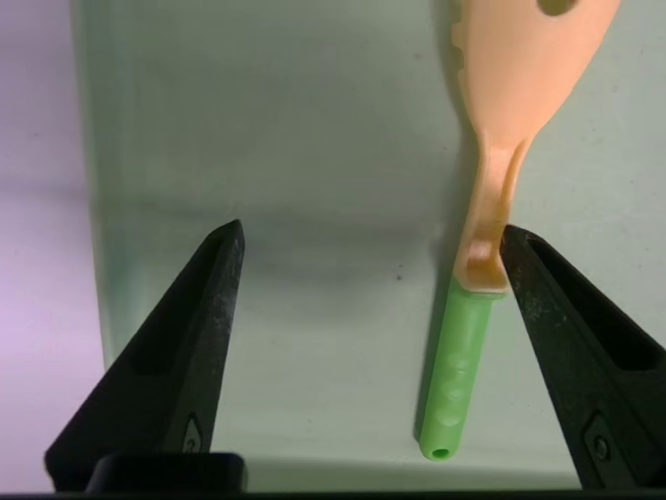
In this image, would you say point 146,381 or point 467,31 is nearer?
point 146,381

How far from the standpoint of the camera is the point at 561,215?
13.6 cm

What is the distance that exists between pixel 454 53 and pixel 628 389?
9.0 centimetres

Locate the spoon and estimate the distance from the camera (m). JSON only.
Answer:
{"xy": [502, 139], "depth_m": 0.120}

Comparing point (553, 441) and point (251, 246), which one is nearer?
point (251, 246)

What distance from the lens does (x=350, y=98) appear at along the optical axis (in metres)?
0.12

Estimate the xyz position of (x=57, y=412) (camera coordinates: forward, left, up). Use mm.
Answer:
(160, 99, -59)

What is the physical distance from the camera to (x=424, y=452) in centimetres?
16.5

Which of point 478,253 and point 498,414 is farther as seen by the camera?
point 498,414

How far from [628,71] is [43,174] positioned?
16.7cm

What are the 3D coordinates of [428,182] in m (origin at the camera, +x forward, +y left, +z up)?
(0.131, -0.028, 0.020)

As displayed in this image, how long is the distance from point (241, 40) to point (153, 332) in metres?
0.08

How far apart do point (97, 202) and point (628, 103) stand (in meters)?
0.15

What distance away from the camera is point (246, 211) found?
0.13 meters

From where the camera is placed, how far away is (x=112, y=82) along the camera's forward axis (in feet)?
0.39

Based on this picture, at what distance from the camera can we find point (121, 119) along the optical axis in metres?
0.12

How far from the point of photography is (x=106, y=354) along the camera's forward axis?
0.15 meters

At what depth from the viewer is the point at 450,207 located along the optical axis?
0.13 m
